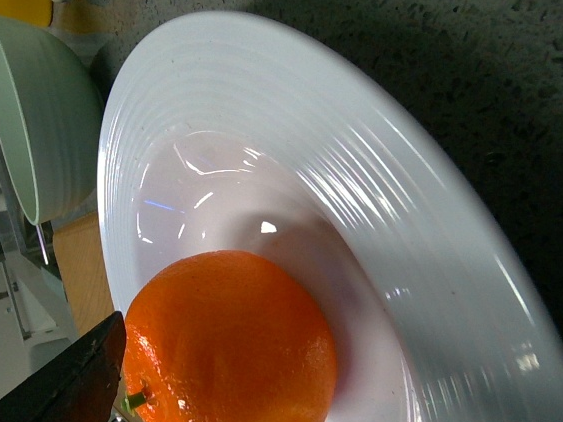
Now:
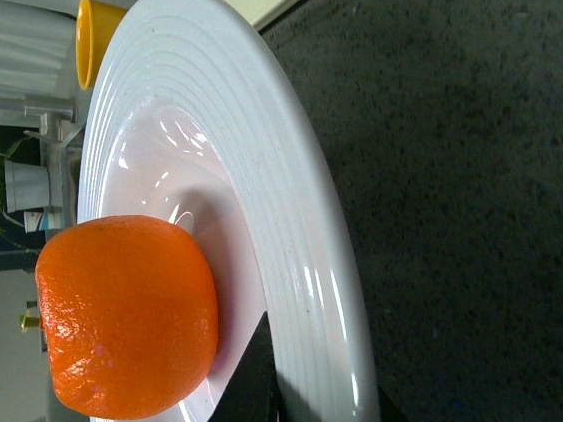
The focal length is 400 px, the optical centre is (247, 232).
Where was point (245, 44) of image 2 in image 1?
moved
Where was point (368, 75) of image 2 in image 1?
out of view
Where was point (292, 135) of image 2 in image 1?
moved
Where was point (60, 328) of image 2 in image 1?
moved
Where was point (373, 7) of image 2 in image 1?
out of view
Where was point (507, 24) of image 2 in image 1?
out of view
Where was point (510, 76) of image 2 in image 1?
out of view
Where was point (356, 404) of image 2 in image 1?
on the gripper
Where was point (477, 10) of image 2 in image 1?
out of view
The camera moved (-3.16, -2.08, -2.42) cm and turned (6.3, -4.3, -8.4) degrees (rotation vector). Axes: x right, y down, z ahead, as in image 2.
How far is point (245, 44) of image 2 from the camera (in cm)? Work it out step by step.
In image 1: it moved, so can't triangulate
Depth by eye: about 7.5 cm
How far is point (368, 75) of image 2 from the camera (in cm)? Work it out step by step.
In image 1: out of view, so can't triangulate
Depth by eye: about 16.6 cm
